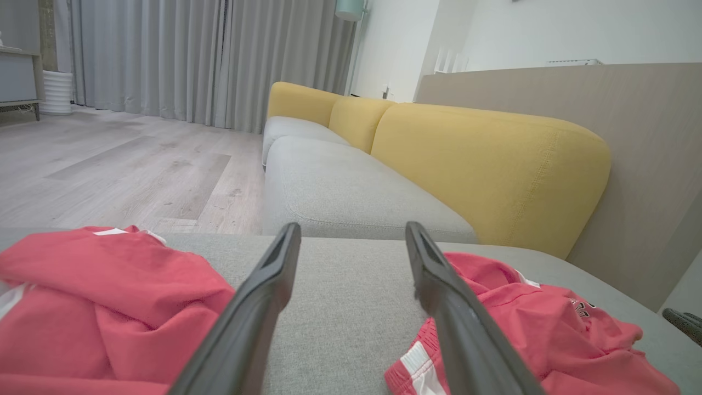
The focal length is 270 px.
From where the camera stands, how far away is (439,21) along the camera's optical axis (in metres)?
1.697

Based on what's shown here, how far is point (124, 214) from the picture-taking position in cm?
102.3

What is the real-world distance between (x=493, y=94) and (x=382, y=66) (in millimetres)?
1437

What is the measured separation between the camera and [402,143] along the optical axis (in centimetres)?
132.7

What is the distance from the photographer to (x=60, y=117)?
7.010 feet

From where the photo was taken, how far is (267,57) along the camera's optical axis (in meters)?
3.121

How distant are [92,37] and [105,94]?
0.553 m

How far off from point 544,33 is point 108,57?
12.545 feet

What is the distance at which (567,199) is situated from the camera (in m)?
0.712

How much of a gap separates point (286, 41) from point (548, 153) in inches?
130.09

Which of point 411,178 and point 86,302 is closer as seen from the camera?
point 86,302

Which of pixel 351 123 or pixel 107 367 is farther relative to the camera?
pixel 351 123

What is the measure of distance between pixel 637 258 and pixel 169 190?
1806mm

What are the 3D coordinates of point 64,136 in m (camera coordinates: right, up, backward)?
(-1.939, 0.498, -1.717)

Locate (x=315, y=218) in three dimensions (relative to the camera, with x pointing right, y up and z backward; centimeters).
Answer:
(-7.7, -1.9, -59.1)

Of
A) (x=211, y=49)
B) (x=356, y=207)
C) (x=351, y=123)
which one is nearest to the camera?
(x=356, y=207)

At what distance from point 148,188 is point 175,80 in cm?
234.4

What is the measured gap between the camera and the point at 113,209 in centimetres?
104.0

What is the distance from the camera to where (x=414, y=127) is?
1245 millimetres

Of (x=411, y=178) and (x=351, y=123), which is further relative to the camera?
(x=351, y=123)

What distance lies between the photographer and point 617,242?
733 millimetres

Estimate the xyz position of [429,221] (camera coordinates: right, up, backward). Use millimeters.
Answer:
(205, -29, -699)

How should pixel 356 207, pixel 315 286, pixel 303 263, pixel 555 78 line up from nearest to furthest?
1. pixel 315 286
2. pixel 303 263
3. pixel 356 207
4. pixel 555 78
